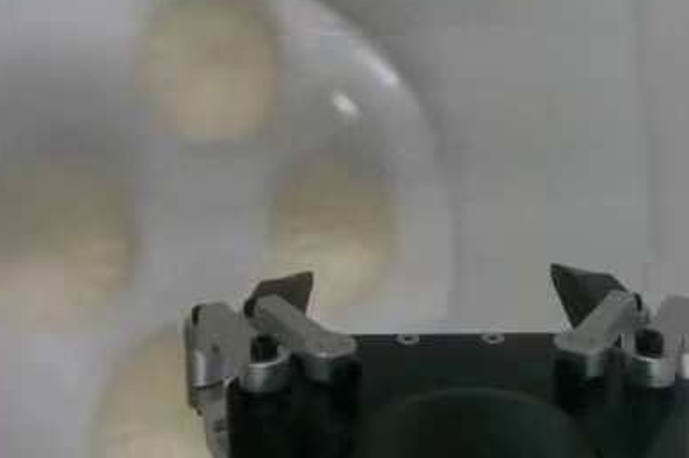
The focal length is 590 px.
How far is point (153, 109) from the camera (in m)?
0.330
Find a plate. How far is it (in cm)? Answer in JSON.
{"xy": [412, 146], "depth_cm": 37.8}
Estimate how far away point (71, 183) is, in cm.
31.1
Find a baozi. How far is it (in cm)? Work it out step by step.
Pixel: (212, 66)
Edge pixels: (144, 63), (279, 63)
Size in pixels = 279 − 144 = 135 px
Physical size ≈ 7.5 cm
Depth = focal length × physical size ÷ size in pixels = 590 × 7.5 ÷ 135 = 32.8 cm
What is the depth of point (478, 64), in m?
0.428
